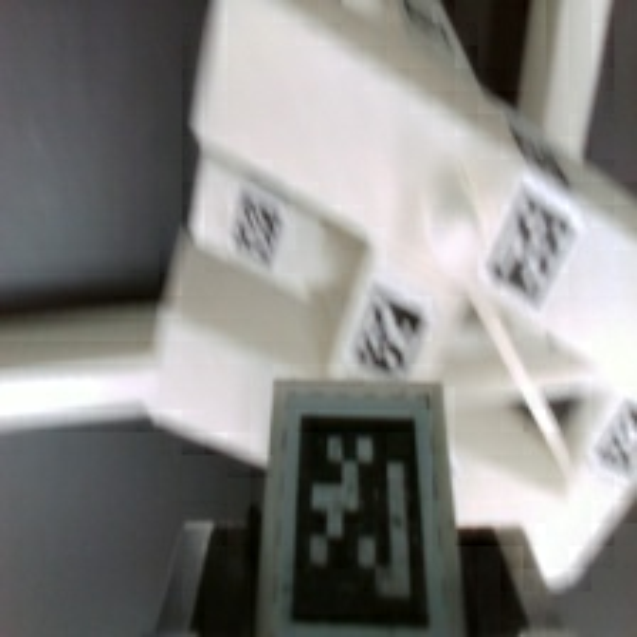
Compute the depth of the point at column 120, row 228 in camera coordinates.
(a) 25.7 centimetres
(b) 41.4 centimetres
a
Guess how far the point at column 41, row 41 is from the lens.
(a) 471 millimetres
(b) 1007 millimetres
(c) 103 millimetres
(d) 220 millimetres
d
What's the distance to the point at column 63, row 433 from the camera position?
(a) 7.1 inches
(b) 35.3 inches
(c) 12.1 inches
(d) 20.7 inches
c
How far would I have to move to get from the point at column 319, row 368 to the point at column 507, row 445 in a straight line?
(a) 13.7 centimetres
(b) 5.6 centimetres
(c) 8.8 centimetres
c
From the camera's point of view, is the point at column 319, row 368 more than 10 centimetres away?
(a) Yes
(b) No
a
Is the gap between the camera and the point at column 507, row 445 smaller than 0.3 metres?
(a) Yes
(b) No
a
